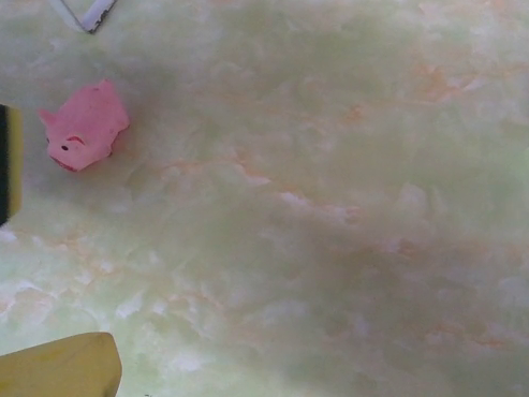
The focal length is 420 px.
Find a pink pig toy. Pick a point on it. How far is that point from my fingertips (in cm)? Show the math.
Where the fingertips would meet: pixel (326, 349), depth ≈ 9.3 cm
Pink pig toy: pixel (83, 131), depth ≈ 20.8 cm
Forward = object depth - fingertip depth = 20.8 - 9.3 = 11.5 cm
Right of the fingertips ≈ -12.0 cm
Down from the fingertips ≈ -6.4 cm
Total distance = sqrt(forward^2 + right^2 + down^2) = sqrt(11.5^2 + (-12.0)^2 + (-6.4)^2) = 17.8 cm
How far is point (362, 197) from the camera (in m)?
0.210
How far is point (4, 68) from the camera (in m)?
0.258
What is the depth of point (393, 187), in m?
0.211
